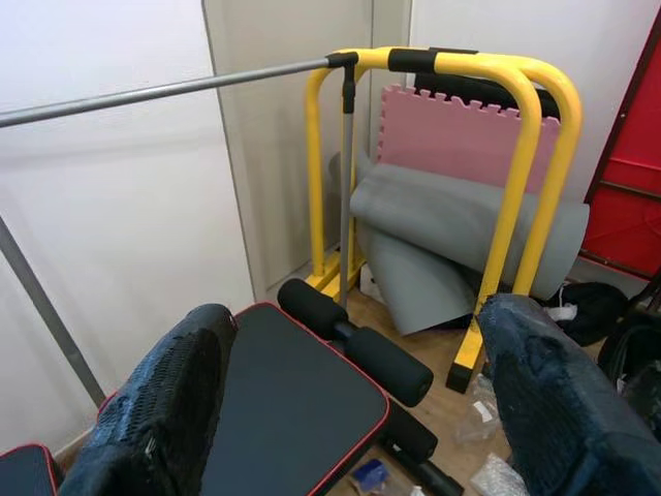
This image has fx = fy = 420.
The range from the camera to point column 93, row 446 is 0.061 m.
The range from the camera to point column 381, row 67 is 0.858 m.
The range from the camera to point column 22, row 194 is 0.624 m.
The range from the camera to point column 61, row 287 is 0.731 m.
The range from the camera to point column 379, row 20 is 1.187 m.
